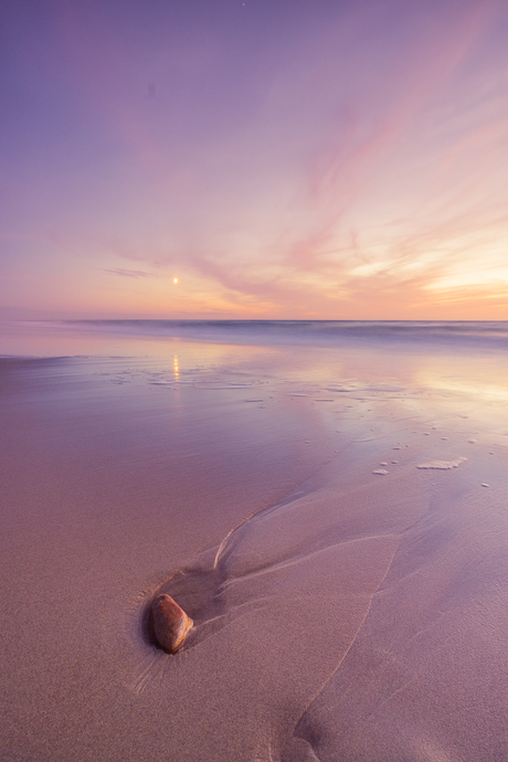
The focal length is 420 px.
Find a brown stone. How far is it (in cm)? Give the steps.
Pixel: (168, 623)
Opposite edges: (161, 594), (173, 653)
Apparent span = √((173 - 161)² + (653 - 594)²) = 60 px
Actual span ≈ 11.0 cm
Distance from the camera = focal length × actual span / apparent span = 420 × 11.0 / 60 = 77.0 cm
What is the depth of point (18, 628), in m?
0.758
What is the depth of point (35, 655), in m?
0.713
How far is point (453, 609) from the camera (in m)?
0.833
